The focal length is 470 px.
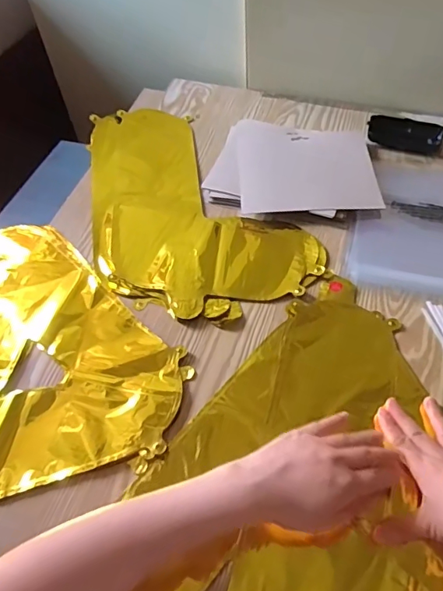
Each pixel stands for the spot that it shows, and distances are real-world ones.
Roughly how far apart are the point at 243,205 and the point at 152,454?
0.35 meters

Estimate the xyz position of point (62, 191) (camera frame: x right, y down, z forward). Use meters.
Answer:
(-0.274, -0.179, 0.802)

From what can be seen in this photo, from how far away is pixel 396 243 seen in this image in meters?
0.62

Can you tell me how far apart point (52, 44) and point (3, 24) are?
15.5 cm

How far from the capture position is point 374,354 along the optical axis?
524 millimetres

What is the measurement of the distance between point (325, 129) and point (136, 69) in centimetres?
63.6

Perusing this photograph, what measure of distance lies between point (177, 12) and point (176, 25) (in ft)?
0.10

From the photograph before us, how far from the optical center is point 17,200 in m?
0.75

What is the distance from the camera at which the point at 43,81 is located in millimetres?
1150

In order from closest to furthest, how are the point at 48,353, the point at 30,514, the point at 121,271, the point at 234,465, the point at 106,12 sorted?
the point at 234,465 < the point at 30,514 < the point at 48,353 < the point at 121,271 < the point at 106,12

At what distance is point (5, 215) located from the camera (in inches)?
28.86

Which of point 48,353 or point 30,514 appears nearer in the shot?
point 30,514

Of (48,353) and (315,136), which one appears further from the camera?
(315,136)

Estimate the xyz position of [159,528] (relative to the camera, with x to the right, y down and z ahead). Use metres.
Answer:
(-0.046, 0.173, 0.357)

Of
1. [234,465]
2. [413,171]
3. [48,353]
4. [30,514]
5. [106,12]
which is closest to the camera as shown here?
[234,465]

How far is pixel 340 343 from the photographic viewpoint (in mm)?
530

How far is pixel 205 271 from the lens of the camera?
0.60 meters

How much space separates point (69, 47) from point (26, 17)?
0.17 m

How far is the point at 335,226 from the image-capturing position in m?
0.64

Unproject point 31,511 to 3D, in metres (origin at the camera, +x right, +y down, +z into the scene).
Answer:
(-0.182, 0.207, 0.454)

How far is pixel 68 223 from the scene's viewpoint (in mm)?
677

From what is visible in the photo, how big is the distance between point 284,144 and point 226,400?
42.2cm

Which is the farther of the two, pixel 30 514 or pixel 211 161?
pixel 211 161
